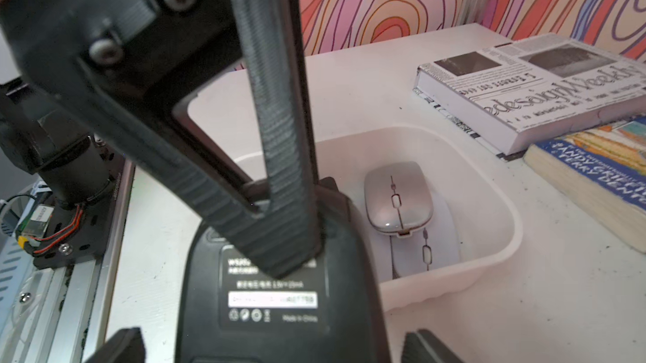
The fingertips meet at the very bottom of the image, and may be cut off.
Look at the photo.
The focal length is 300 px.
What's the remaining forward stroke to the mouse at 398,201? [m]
approx. 0.171 m
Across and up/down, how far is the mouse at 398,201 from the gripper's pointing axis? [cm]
10.6 cm right, 5.2 cm down
